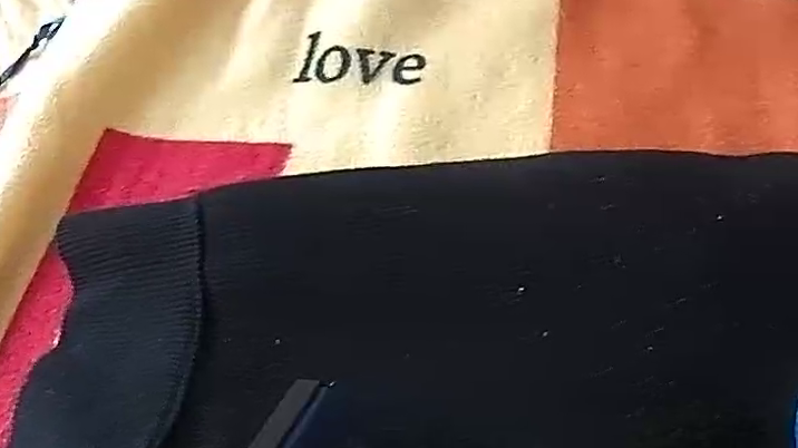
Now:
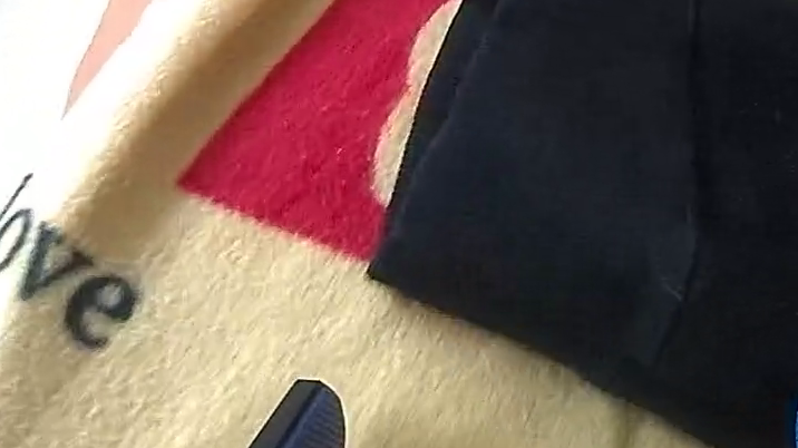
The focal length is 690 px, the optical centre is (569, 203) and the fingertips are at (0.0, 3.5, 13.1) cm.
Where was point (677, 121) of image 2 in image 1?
[171, 389]
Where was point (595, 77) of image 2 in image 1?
[110, 370]
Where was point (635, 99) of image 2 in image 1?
[136, 381]
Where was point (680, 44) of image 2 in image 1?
[190, 306]
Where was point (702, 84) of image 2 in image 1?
[208, 336]
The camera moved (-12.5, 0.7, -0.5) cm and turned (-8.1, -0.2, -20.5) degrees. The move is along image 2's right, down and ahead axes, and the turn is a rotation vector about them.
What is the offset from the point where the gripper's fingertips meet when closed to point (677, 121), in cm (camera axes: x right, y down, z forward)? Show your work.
Match in image 1: (171, 389)
Lens distortion: too large to triangulate
Depth ≈ 14.9 cm
Right of the camera = (x - centre x) × depth / focal length = (677 - 569) × 14.9 / 690 = 2.3 cm
Down from the camera = (y - centre y) × depth / focal length = (121 - 203) × 14.9 / 690 = -1.8 cm
From the fingertips = (right, down, depth) - fingertips = (2.3, -1.8, 14.9) - (0.0, 3.5, 13.1) = (2.3, -5.3, 1.8) cm
Between the fingers? no
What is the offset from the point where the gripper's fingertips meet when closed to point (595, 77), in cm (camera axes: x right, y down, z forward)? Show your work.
Match in image 1: (110, 370)
Lens distortion: too large to triangulate
Depth ≈ 14.8 cm
Right of the camera = (x - centre x) × depth / focal length = (595 - 569) × 14.8 / 690 = 0.6 cm
Down from the camera = (y - centre y) × depth / focal length = (77 - 203) × 14.8 / 690 = -2.7 cm
From the fingertips = (right, down, depth) - fingertips = (0.6, -2.7, 14.8) - (0.0, 3.5, 13.1) = (0.6, -6.2, 1.7) cm
Between the fingers? no
